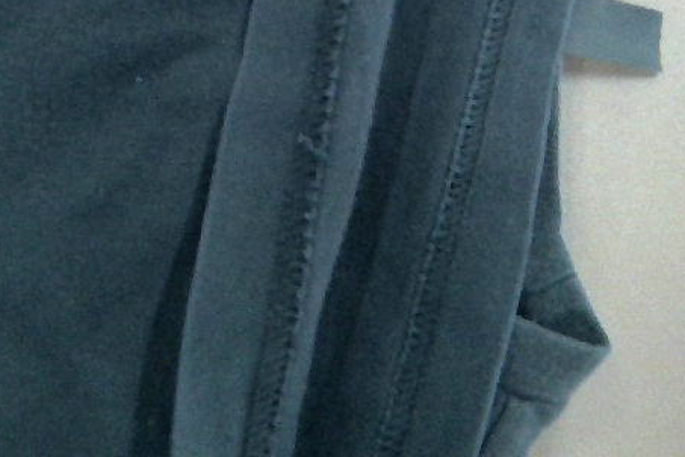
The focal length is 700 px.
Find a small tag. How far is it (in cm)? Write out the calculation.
Position in the image: (611, 31)
Edges: (611, 60), (623, 2)
Apparent span = sqrt((623 - 611)^2 + (60 - 2)^2) = 59 px
True span ≈ 1.5 cm
Depth = focal length * true span / apparent span = 700 * 1.5 / 59 = 17.8 cm
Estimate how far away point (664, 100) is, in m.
0.177
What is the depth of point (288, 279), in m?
0.144
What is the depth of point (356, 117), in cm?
15.2
